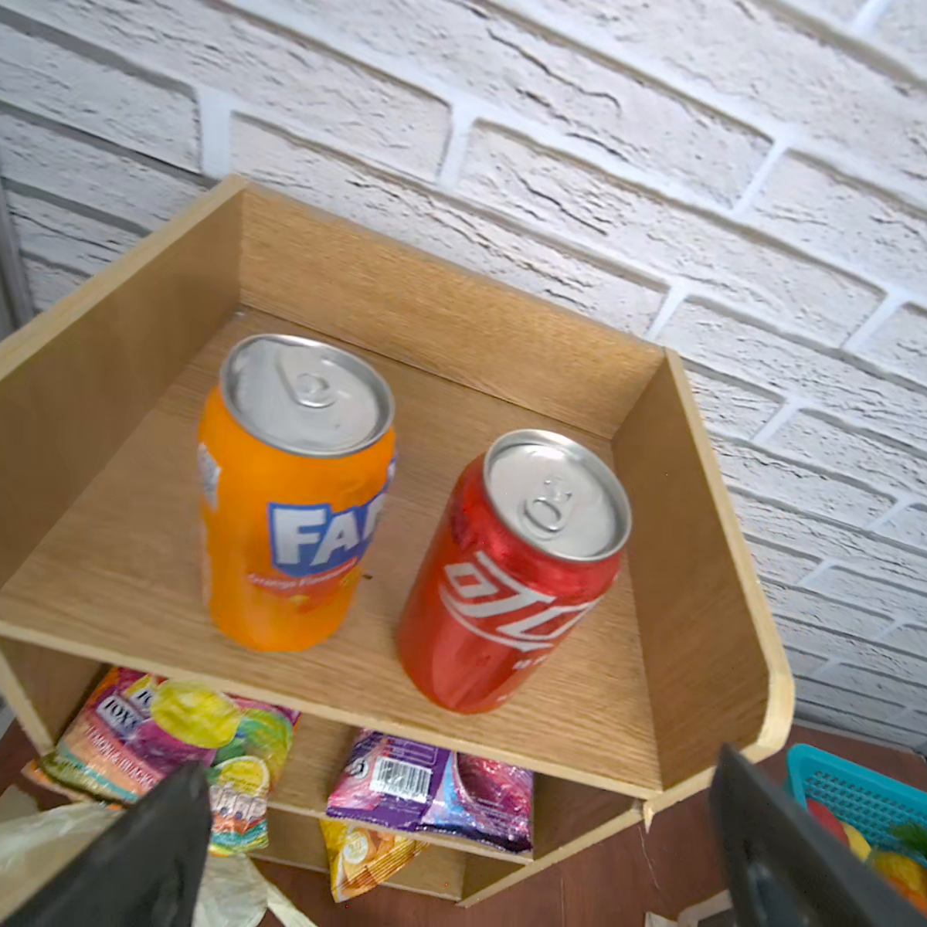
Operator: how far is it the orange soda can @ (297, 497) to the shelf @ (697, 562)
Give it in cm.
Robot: 20.2 centimetres
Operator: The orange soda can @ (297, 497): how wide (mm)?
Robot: 59 millimetres
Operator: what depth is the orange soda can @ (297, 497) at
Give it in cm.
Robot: 15.9 centimetres
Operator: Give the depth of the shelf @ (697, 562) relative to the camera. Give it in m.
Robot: 0.264 metres
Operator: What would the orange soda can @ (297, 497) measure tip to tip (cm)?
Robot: 12.5 centimetres
